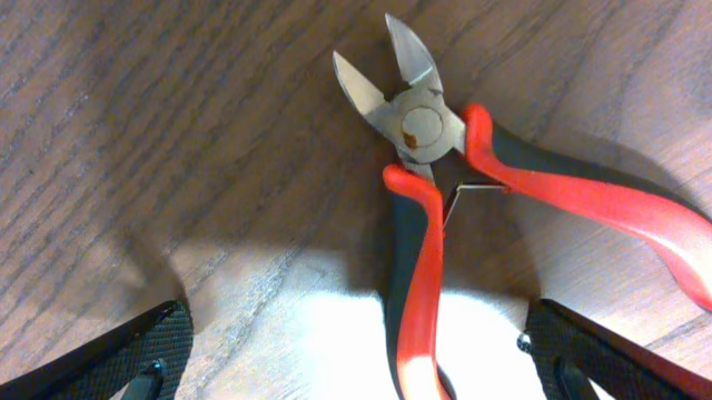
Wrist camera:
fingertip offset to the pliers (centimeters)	5.0 right, then 4.2 up, then 0.5 back
